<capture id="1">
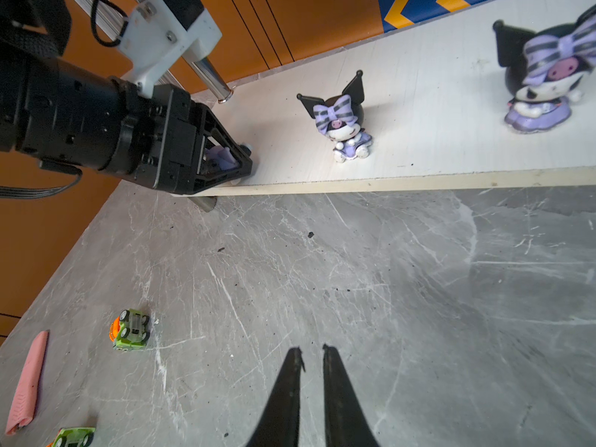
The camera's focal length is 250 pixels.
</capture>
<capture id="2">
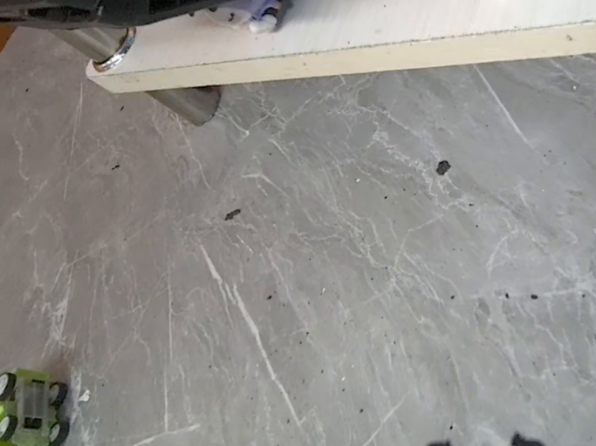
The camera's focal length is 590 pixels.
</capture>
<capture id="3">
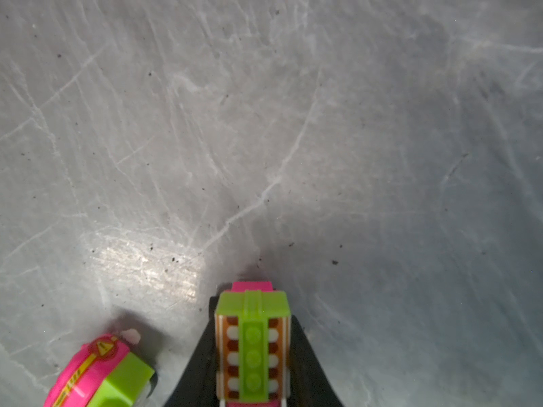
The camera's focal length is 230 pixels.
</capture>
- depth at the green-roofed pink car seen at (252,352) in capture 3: 7.4 cm.
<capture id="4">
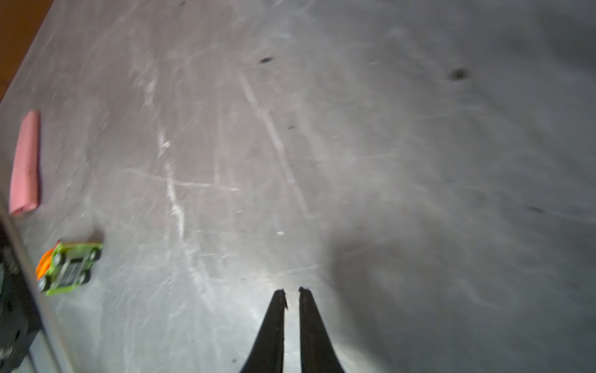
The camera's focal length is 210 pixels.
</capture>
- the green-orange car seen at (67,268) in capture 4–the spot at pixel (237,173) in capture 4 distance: 17.6 cm.
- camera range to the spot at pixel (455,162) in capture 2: 26.0 cm.
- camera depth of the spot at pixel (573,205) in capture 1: 17.6 cm.
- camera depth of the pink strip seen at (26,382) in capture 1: 38.0 cm.
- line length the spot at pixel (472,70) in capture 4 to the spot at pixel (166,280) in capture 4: 24.9 cm.
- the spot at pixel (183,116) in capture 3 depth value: 10.0 cm.
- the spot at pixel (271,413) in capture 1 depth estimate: 6.5 cm.
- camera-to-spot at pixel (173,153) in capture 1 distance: 17.6 cm.
